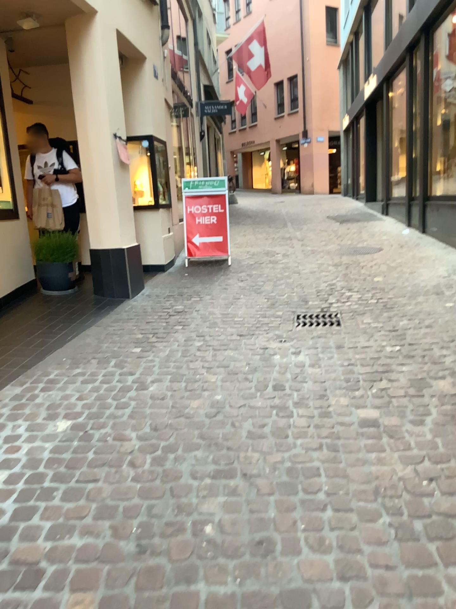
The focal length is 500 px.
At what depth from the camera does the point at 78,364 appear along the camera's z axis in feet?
11.3

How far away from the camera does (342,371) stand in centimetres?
311

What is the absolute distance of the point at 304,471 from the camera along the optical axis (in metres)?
2.11

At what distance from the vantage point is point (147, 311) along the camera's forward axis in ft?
15.2

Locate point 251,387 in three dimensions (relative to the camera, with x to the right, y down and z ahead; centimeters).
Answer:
(15, 53, 295)

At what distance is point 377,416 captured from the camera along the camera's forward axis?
99.6 inches

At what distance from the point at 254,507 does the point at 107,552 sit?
55 centimetres

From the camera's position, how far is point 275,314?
174 inches

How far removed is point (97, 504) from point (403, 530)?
1.15 metres

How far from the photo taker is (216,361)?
133 inches

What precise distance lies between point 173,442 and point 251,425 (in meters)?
0.40

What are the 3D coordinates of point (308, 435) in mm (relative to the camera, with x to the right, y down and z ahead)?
(392, 658, 2391)

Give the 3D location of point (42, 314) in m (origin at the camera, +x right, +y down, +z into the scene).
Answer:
(-1.69, 0.15, 4.59)

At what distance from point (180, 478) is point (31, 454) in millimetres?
759

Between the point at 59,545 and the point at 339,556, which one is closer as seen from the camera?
the point at 339,556

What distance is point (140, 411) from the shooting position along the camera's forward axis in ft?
8.88

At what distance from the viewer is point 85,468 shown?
2.20 m

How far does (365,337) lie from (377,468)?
1.65 m

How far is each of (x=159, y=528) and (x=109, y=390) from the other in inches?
51.1
